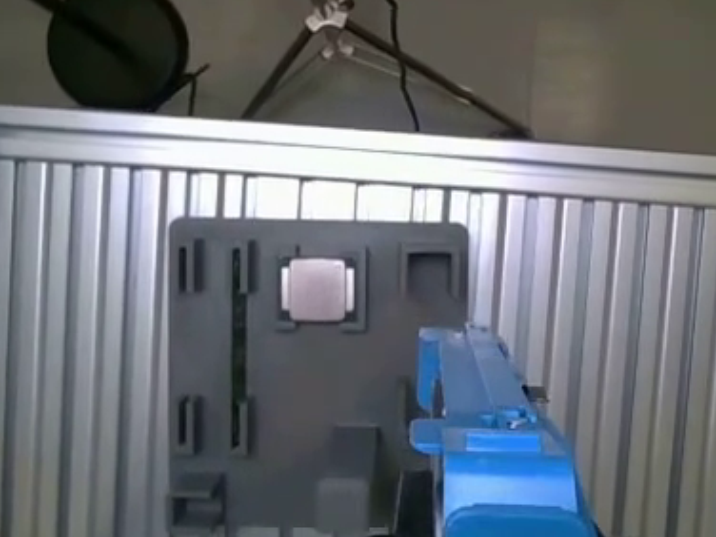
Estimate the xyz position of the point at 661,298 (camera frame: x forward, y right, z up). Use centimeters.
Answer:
(52.6, 21.8, -2.1)

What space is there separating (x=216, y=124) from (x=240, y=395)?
18.8cm

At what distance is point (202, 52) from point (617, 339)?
1.027 metres

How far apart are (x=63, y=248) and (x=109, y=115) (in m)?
0.097

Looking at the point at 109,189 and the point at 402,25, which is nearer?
the point at 109,189

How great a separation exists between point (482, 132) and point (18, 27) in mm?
834

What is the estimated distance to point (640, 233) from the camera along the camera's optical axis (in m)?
0.527

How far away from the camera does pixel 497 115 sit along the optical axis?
1.303 m

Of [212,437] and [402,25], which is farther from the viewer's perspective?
[402,25]

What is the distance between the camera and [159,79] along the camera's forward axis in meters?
1.300

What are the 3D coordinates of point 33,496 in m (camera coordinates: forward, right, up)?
(0.541, -0.225, -0.158)

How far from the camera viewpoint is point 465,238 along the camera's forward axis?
523 mm

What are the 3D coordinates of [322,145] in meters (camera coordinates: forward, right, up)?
(0.528, -0.024, 0.085)

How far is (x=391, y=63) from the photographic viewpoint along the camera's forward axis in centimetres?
130.9

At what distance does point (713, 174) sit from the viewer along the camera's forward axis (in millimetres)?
524

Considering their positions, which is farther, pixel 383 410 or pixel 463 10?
pixel 463 10

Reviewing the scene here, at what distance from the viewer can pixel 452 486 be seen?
0.116 m

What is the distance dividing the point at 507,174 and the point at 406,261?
0.317 ft

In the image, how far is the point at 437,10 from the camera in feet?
4.378

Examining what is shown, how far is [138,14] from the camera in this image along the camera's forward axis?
1.302 m

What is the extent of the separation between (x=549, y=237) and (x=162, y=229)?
270 millimetres
